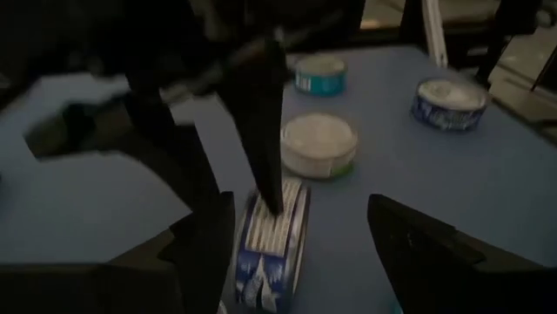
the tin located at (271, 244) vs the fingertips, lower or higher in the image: lower
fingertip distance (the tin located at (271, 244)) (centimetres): 5.8
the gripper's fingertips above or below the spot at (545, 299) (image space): above
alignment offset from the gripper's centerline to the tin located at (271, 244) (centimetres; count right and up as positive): [-1.5, -4.3]
